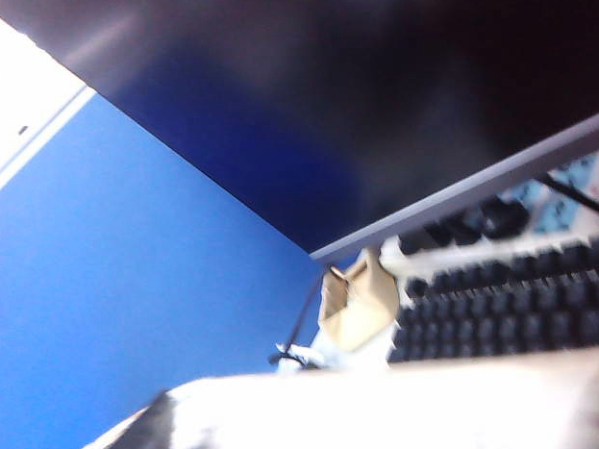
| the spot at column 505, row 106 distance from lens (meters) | 0.19 |
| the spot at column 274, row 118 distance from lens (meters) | 0.26 |
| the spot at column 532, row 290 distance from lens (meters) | 0.28 |
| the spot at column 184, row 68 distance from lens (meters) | 0.27 |
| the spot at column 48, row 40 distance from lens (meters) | 0.30 |
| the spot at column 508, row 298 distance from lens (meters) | 0.30 |
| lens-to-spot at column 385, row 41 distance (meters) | 0.19 |
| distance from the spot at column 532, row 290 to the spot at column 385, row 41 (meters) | 0.19 |
